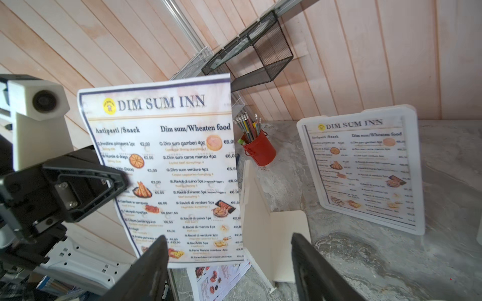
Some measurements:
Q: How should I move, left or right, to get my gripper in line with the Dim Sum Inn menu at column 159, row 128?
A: left
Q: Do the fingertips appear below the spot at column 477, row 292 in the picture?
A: no
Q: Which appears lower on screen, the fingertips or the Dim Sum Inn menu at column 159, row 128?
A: the fingertips
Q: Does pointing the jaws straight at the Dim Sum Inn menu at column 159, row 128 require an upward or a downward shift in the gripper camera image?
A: up
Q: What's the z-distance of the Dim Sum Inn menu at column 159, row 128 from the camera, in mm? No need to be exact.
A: 143
